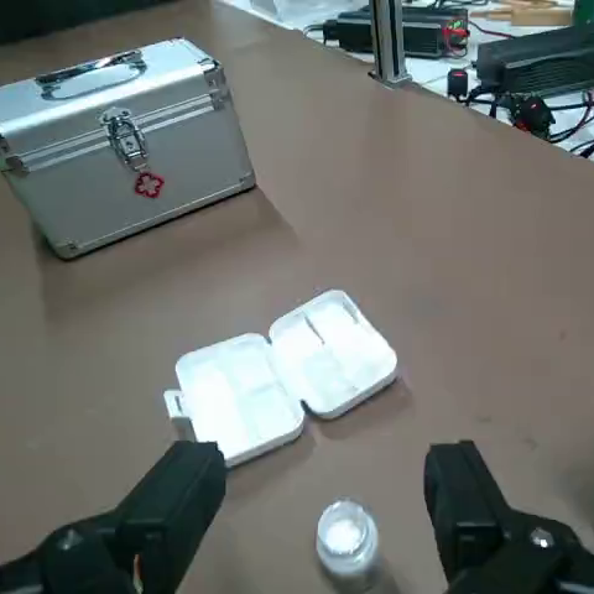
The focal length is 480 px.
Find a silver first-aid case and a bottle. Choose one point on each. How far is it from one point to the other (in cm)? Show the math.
Silver first-aid case: at (110, 141), depth ≈ 49.6 cm
Bottle: at (347, 538), depth ≈ 24.3 cm
Difference in the image plane ≈ 38.3 cm
Depth difference = 49.6 − 24.3 = 25.3 cm
Straight-line distance = √(difference in the image plane² + depth difference²) = √(38.3² + 25.3²) = 45.9 cm
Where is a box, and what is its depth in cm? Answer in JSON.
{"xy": [285, 390], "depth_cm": 36.2}
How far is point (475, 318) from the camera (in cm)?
40.9
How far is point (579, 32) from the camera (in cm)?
73.3
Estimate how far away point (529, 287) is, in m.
0.427
